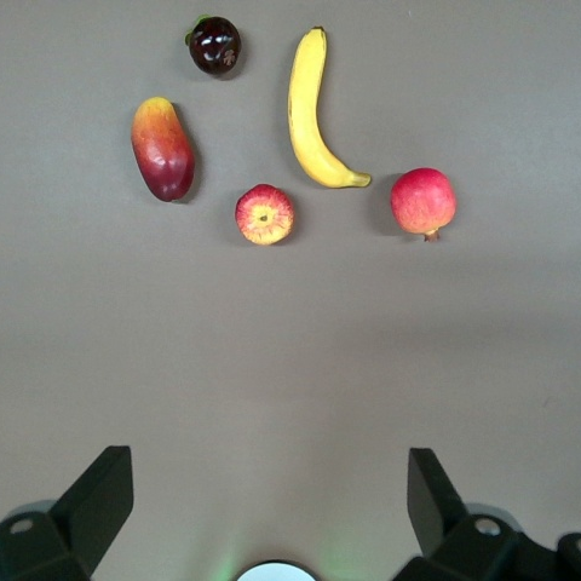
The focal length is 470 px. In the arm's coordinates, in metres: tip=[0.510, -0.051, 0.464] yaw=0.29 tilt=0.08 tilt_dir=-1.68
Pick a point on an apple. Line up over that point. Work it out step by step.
Apple: pixel (264, 208)
Going straight down, the gripper lands at: (302, 286)
Error right in the image ≈ -0.041 m
Error up in the image ≈ 0.102 m
Image right, in the arm's axes = (cos(yaw), sin(yaw)) = (cos(0.29), sin(0.29)) = (0.958, 0.286)
Image up, in the arm's axes = (-sin(yaw), cos(yaw)) = (-0.286, 0.958)
Move = error right × image right + error up × image up = -0.041 × (0.958, 0.286) + 0.102 × (-0.286, 0.958) = (-0.068, 0.086) m
Target = tip + move = (0.510, -0.051) + (-0.068, 0.086) = (0.442, 0.035) m
Distance to move = √((-0.068)² + 0.086²) = 0.110 m
Lined up to begin with (within 0.02 m)? 0.110 ≥ 0.02, so no
